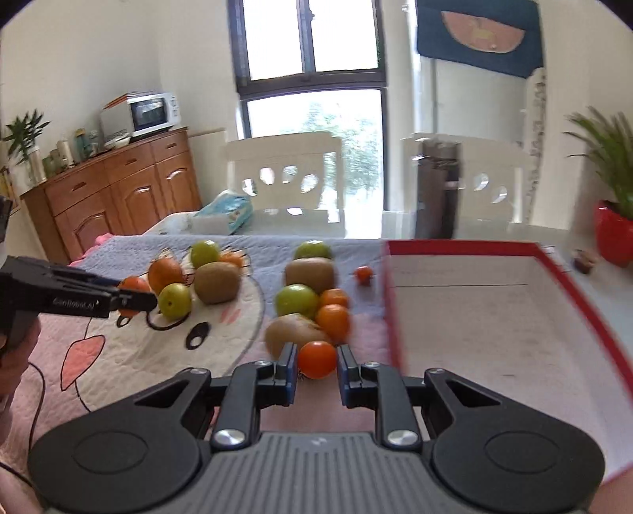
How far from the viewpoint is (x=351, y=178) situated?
2.049 metres

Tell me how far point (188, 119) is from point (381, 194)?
5.096ft

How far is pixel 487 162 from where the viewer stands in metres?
0.642

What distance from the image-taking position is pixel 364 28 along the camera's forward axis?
132.4cm

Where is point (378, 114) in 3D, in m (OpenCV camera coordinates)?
(0.399, -1.092, 1.693)

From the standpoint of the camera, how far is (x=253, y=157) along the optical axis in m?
0.780

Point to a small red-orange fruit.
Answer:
(317, 360)

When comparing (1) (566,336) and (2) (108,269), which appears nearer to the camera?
(1) (566,336)

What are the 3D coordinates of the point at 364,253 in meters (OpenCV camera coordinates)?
(0.070, -0.040, 0.436)

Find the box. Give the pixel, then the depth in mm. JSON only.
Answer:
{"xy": [467, 316], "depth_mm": 309}

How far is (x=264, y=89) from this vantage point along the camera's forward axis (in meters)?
1.688

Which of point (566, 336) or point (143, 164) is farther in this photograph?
point (143, 164)

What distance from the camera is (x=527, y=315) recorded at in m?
0.295

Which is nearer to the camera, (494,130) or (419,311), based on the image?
(419,311)

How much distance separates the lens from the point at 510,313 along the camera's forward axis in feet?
0.989

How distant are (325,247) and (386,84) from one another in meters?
1.694

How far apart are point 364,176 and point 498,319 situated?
1883mm

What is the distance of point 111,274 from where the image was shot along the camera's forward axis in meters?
0.459

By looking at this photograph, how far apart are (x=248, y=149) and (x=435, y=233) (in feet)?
1.932
